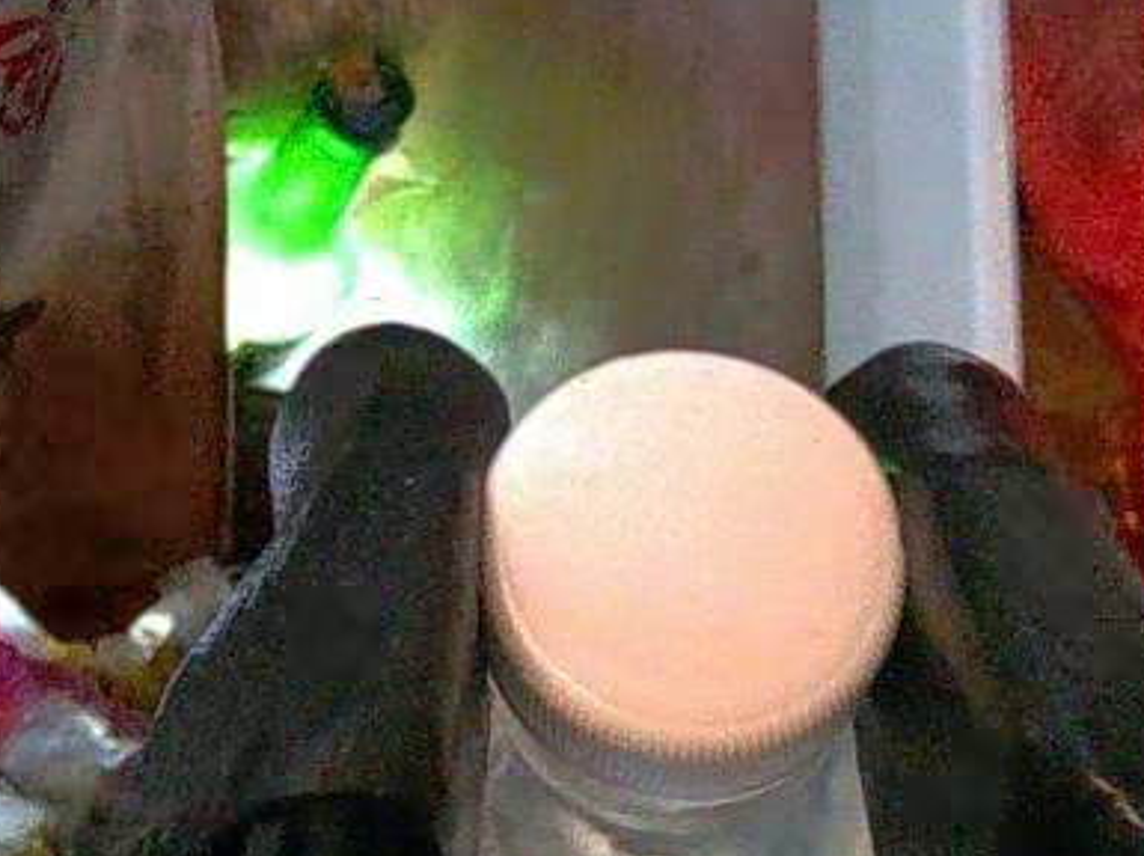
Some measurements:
**What depth does the camera see the pale round cap at? Measure in centimeters. No need to be exact.**
8 centimetres

**For a 5 centimetres opening, is the pale round cap narrow enough?**
Yes

